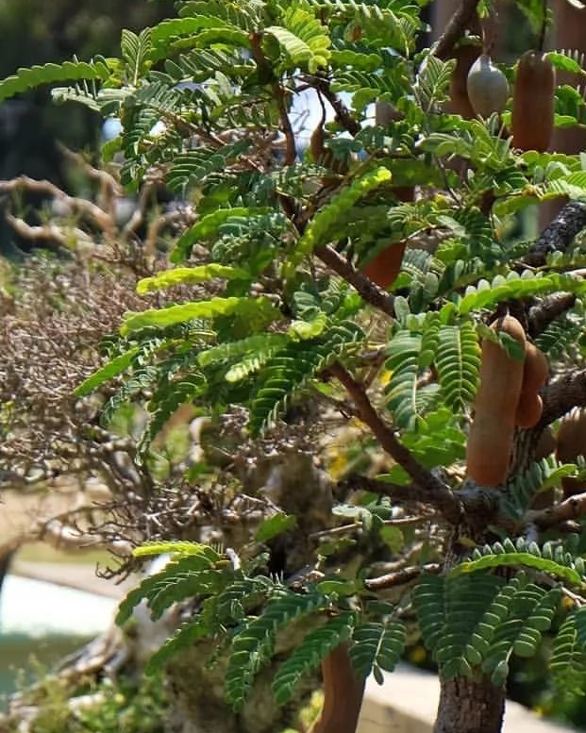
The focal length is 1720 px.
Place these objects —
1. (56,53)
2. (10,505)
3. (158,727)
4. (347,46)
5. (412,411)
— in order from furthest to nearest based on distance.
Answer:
(56,53)
(10,505)
(158,727)
(347,46)
(412,411)

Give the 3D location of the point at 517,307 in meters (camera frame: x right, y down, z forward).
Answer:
(0.31, -0.08, 2.35)

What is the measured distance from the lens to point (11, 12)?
25.2 meters

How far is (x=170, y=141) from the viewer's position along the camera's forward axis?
228 centimetres

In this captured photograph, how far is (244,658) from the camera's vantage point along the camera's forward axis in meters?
2.10

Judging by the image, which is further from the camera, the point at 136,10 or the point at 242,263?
the point at 136,10

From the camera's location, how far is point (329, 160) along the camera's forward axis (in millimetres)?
2237

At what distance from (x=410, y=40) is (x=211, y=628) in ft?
2.67

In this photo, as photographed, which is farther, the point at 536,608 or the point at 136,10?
the point at 136,10

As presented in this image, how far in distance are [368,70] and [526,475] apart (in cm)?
60

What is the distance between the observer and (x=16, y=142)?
3014 cm

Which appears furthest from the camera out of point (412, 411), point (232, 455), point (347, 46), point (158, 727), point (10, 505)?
point (10, 505)

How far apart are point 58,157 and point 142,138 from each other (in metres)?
27.1

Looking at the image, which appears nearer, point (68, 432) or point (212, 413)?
point (212, 413)

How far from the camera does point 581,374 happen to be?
8.07 feet

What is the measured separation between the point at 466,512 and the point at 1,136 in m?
29.0

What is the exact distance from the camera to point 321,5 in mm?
2141

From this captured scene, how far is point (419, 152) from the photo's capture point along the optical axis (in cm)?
217

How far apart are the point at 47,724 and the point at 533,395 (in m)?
2.98

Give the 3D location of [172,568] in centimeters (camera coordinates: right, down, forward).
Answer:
(-16, 27, 232)

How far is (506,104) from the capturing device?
2.38 m

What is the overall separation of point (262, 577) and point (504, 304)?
480 mm

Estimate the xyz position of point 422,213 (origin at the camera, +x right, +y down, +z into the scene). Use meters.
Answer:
(0.16, -0.18, 2.10)
